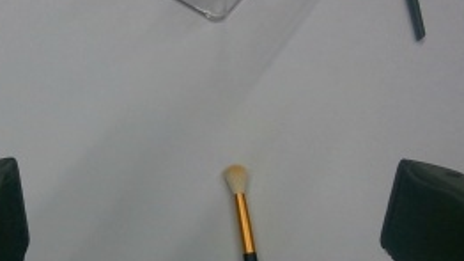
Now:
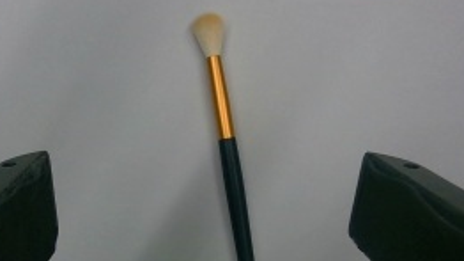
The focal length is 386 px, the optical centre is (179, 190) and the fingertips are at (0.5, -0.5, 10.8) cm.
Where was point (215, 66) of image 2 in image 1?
[240, 200]
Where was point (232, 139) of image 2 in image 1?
[253, 252]
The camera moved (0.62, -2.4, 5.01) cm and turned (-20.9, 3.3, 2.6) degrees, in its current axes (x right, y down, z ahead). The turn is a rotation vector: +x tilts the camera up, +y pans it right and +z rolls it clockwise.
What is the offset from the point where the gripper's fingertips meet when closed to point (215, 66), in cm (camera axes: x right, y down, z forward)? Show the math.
In image 1: (240, 200)
Lens distortion: small
Corrected for the turn = (240, 200) rotated by (20.9, -3.3, -2.6) degrees = (217, 52)
Parallax in y = 52 - 66 = -14 px
Pixels from centre = 52 - 190 = -138 px
Depth = (focal length * move down - pixels from centre * move ahead) / parallax = (386 * (-2.4) - (-138) * 5.01) / (-14) = (-926.4 - (-691.38)) / (-14) = -235.02 / (-14) = 16.8 cm
Right of the camera = (x - centre x) * depth / focal length = (215 - 179) * 16.8 / 386 = 1.6 cm
Down from the camera = (y - centre y) * depth / focal length = (66 - 190) * 16.8 / 386 = -5.4 cm
Offset = (right, down, depth) - fingertips = (1.6, -5.4, 16.8) - (0.5, -0.5, 10.8) = (1.1, -4.9, 6.0) cm
If I closed now, would that point be between the fingertips? no
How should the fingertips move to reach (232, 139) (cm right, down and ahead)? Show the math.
In image 1: (253, 252)
Lens distortion: small
Corrected for the turn = (253, 252) rotated by (20.9, -3.3, -2.6) degrees = (230, 107)
Parallax in y = 107 - 139 = -32 px
Pixels from centre = 107 - 190 = -83 px
Depth = (focal length * move down - pixels from centre * move ahead) / parallax = (386 * (-2.4) - (-83) * 5.01) / (-32) = (-926.4 - (-415.83)) / (-32) = -510.57 / (-32) = 16.0 cm
Right of the camera = (x - centre x) * depth / focal length = (232 - 179) * 16.0 / 386 = 2.2 cm
Down from the camera = (y - centre y) * depth / focal length = (139 - 190) * 16.0 / 386 = -2.1 cm
Offset = (right, down, depth) - fingertips = (2.2, -2.1, 16.0) - (0.5, -0.5, 10.8) = (1.7, -1.6, 5.2) cm
If I closed now, would that point be between the fingertips? no
